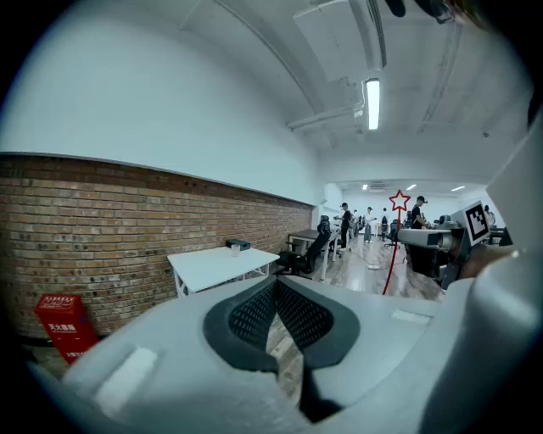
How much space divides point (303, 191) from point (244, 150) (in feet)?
5.527

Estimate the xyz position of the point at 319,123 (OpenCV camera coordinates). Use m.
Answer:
(0.824, -1.637, 1.912)

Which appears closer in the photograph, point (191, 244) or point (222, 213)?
point (191, 244)

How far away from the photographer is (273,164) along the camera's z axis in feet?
5.940

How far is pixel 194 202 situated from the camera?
108.6 centimetres

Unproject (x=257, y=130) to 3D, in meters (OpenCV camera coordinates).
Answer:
(-0.200, -1.106, 1.490)

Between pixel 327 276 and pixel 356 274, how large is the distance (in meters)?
0.684

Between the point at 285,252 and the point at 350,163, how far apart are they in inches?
114.61

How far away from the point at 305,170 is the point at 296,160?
17.35 inches

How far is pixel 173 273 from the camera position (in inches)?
36.11

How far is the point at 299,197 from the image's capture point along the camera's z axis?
2572 millimetres

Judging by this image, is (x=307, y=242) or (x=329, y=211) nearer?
(x=307, y=242)

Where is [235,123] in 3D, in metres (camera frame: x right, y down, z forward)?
(-0.412, -1.017, 1.204)

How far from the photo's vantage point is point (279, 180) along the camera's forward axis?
6.404 ft

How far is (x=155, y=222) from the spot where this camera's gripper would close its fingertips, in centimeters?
117.9

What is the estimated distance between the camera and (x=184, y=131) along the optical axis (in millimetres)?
812

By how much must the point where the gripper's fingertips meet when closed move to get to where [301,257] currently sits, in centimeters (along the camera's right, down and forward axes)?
(42.2, 57.4, 173.4)

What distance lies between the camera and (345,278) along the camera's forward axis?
2.091 metres

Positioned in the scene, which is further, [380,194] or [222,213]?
[380,194]

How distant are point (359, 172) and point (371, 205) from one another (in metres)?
2.799

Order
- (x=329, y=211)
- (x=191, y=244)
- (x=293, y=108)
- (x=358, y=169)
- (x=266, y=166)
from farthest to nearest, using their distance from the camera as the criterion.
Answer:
(x=329, y=211) > (x=358, y=169) > (x=293, y=108) > (x=266, y=166) > (x=191, y=244)

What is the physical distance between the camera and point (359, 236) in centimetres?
539.5

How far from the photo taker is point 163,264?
0.852 meters

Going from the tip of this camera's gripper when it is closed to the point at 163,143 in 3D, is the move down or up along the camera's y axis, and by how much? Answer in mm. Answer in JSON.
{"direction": "up", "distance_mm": 586}

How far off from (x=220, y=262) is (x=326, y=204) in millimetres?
3843

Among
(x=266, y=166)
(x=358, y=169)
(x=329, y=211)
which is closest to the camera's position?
(x=266, y=166)

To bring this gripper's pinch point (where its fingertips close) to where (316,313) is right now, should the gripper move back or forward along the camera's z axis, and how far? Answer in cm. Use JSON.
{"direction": "back", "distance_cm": 4.6}
